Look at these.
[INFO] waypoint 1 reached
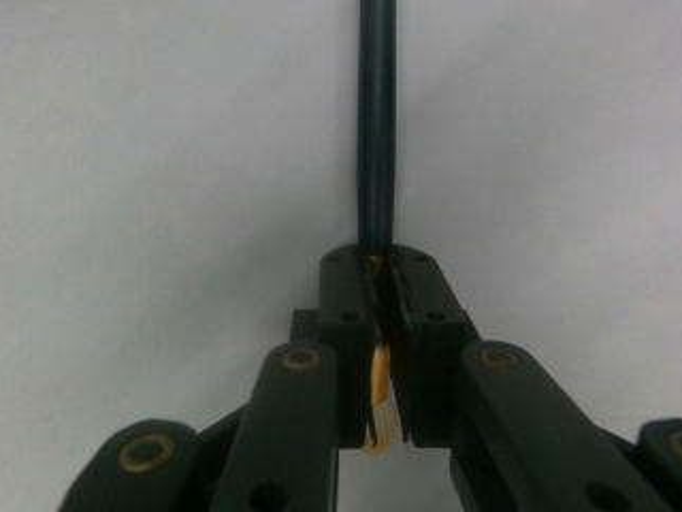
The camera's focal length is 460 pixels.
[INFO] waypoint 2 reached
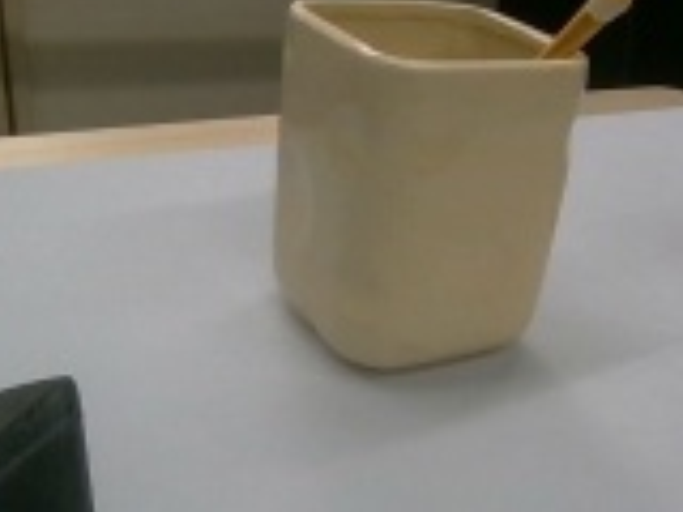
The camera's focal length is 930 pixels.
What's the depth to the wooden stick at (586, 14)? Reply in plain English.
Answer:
The distance from the camera to the wooden stick at (586, 14) is 292 mm.
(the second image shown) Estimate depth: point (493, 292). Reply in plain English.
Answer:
Point (493, 292) is at a depth of 318 mm.
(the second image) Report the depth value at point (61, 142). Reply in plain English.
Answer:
Looking through the camera, point (61, 142) is about 548 mm away.
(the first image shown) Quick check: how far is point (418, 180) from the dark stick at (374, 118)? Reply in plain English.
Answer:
As the crow flies, point (418, 180) to the dark stick at (374, 118) is 21 mm.
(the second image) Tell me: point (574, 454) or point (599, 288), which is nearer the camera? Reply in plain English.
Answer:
Of point (574, 454) and point (599, 288), the lower depth value goes to point (574, 454).
